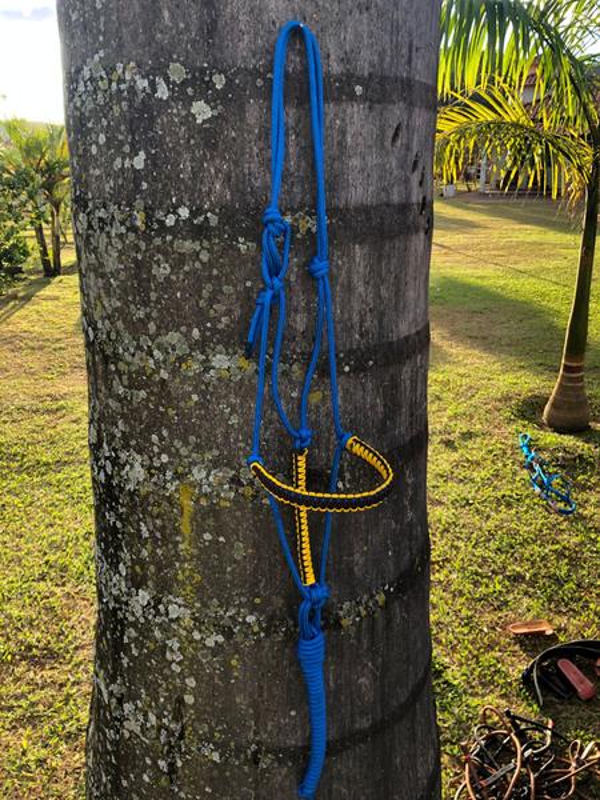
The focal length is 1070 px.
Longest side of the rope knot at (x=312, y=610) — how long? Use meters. 0.090 meters.
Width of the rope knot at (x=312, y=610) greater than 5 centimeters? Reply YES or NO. NO.
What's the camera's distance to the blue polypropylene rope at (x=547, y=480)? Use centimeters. 324.9 centimeters.
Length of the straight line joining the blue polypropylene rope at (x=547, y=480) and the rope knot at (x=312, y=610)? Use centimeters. 171.0 centimeters.
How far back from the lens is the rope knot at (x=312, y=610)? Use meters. 1.705 meters.
